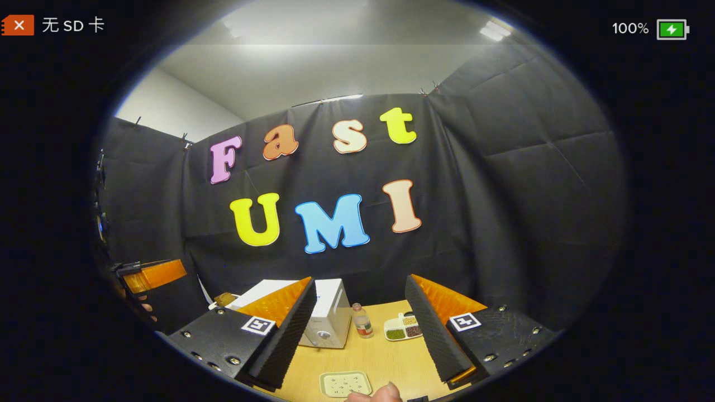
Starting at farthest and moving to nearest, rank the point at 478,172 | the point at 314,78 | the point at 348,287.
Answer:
the point at 314,78, the point at 348,287, the point at 478,172

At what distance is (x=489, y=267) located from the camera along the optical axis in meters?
0.59

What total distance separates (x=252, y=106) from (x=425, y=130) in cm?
263.0

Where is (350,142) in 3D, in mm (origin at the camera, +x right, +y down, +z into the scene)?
(-42, -385, 923)

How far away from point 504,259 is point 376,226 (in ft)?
2.11

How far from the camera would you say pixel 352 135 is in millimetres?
929

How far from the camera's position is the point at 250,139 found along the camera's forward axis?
91.0 cm

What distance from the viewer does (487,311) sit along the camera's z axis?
2.49 inches

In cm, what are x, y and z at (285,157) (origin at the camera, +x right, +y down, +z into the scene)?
(-40.7, -30.1, 90.6)

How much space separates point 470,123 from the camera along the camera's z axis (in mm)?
664

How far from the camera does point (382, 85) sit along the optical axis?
210.1cm

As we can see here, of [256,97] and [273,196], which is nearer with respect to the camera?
[273,196]

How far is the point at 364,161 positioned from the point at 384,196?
0.766ft

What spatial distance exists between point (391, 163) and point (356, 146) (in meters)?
0.22

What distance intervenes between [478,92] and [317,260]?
125.7cm

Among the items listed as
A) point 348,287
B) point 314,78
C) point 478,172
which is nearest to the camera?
point 478,172

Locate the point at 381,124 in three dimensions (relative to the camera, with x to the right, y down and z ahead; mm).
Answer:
(134, -531, 937)

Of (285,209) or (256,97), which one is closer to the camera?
(285,209)

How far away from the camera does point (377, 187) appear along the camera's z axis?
0.89 m

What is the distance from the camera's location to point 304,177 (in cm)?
89.6

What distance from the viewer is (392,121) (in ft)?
3.07

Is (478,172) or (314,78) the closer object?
(478,172)

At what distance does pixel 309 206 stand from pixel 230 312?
0.84m
